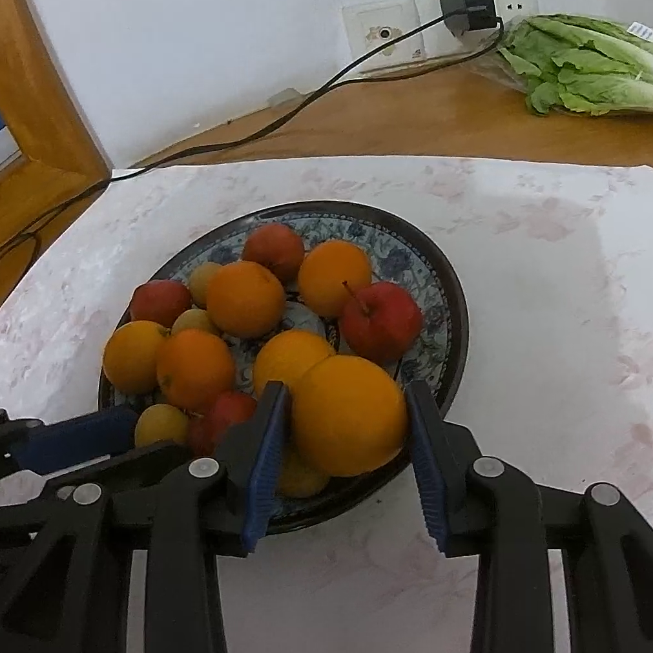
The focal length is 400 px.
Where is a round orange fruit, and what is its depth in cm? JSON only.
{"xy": [246, 295], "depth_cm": 16.7}
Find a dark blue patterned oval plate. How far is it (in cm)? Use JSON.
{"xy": [404, 257], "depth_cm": 18.8}
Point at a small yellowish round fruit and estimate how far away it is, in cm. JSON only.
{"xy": [160, 420], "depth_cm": 13.3}
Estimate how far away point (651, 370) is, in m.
0.127
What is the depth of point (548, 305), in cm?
16.4
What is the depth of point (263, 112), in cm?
42.6
